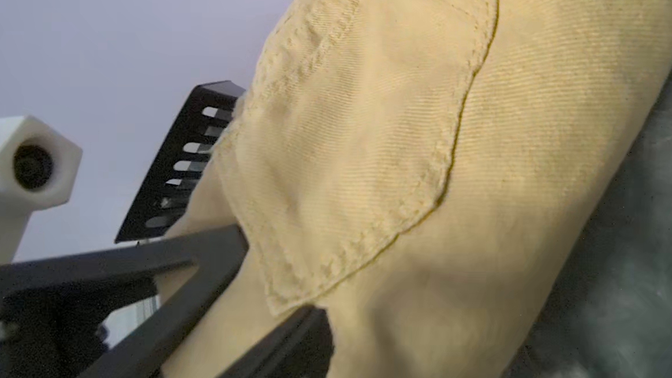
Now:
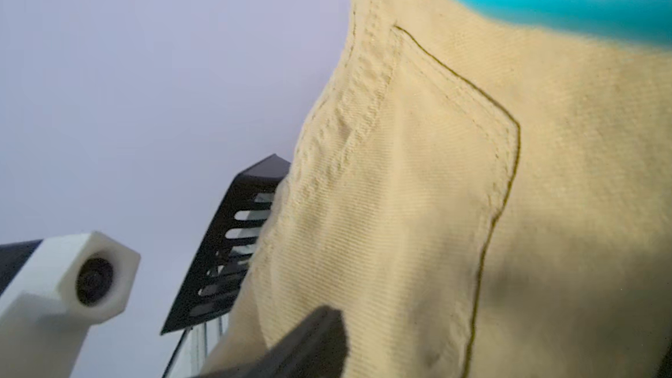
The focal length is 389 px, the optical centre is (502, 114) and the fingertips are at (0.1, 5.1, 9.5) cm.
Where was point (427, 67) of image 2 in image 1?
out of view
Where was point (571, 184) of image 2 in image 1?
[544, 29]
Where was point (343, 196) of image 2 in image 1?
[314, 89]
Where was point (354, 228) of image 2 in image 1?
[326, 114]
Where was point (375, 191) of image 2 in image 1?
[348, 85]
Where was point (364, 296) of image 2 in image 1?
[336, 166]
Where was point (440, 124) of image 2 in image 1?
[418, 16]
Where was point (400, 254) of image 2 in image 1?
[376, 125]
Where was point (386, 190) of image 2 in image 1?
[360, 83]
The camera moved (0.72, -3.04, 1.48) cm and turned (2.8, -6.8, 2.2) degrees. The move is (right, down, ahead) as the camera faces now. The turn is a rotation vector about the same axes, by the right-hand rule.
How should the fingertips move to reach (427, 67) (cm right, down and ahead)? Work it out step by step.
Same point in image 1: out of view, so can't triangulate
Depth ≈ 14.5 cm
Right of the camera ≈ -2.8 cm
Down from the camera ≈ -1.6 cm
From the fingertips = (right, down, depth) - fingertips = (-2.8, -1.6, 14.5) - (0.1, 5.1, 9.5) = (-2.9, -6.7, 5.0) cm
Would closing now pinch that exact spot? no
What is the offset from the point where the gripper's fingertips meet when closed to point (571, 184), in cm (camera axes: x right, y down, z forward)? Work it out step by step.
Same point in image 1: (544, 29)
Lens distortion: small, but non-square pixels can throw off triangulation
Depth ≈ 10.0 cm
Right of the camera = (x - centre x) × depth / focal length = (571 - 502) × 10.0 / 389 = 1.8 cm
Down from the camera = (y - centre y) × depth / focal length = (184 - 114) × 10.0 / 389 = 1.8 cm
From the fingertips = (right, down, depth) - fingertips = (1.8, 1.8, 10.0) - (0.1, 5.1, 9.5) = (1.7, -3.3, 0.5) cm
Would closing now pinch that exact spot? no
